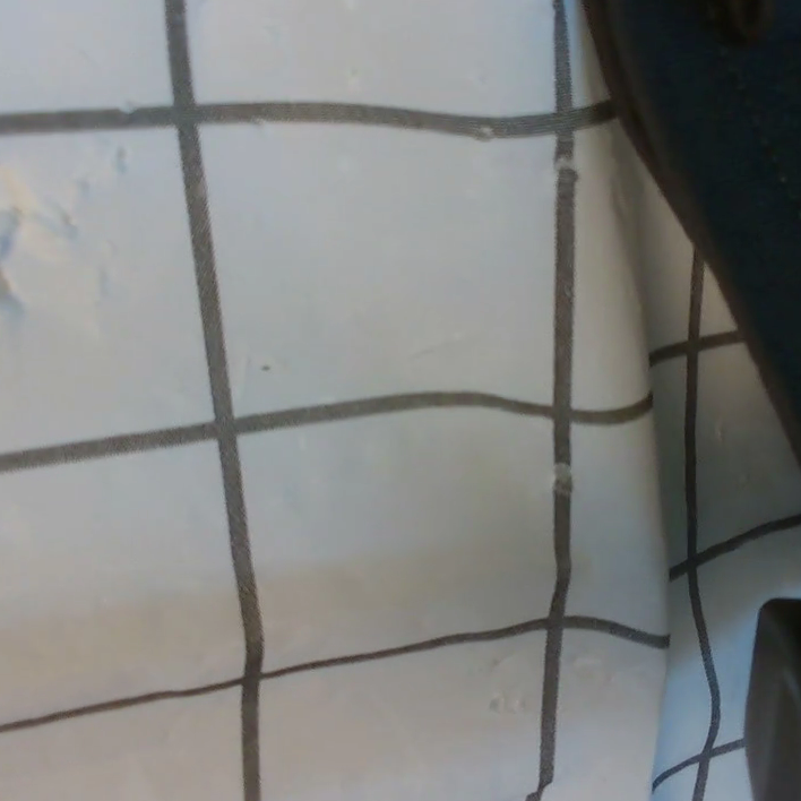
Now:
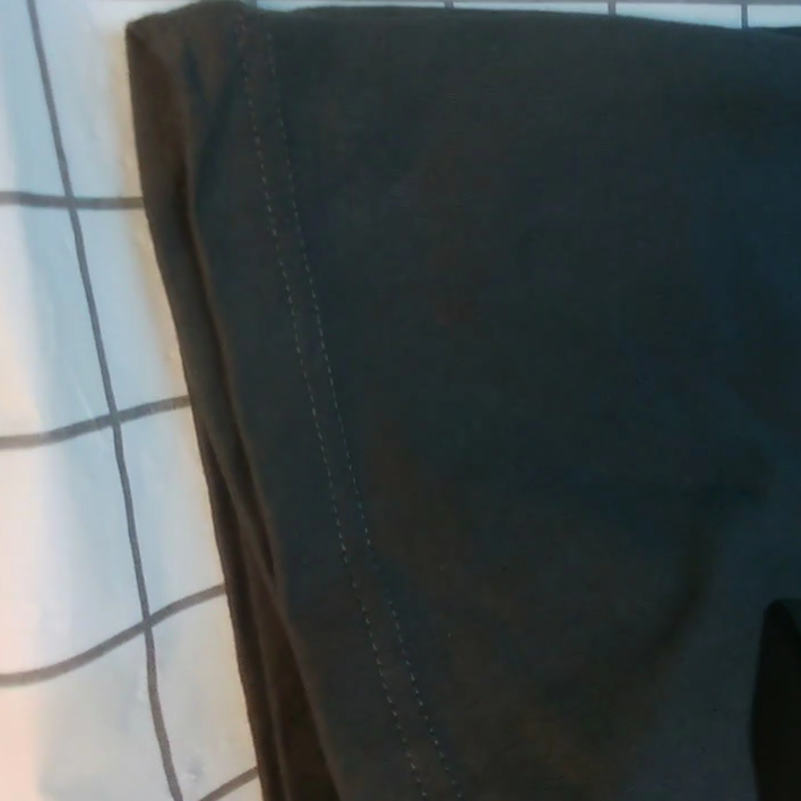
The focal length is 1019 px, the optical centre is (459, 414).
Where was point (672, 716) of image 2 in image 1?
out of view
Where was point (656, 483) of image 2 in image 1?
out of view
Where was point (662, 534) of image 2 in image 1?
out of view
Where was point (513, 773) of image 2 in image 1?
out of view
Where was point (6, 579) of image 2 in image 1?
out of view
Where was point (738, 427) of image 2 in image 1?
out of view
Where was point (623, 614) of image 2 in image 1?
out of view
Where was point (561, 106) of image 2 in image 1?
out of view
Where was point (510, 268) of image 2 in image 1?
out of view
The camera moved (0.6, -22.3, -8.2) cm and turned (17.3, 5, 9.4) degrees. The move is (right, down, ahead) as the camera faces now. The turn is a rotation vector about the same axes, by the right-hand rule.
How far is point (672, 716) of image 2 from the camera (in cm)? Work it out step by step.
Match in image 1: out of view, so can't triangulate
Depth by eye: about 24.7 cm
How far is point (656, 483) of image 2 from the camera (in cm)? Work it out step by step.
Match in image 1: out of view, so can't triangulate
Depth by eye: about 25.6 cm
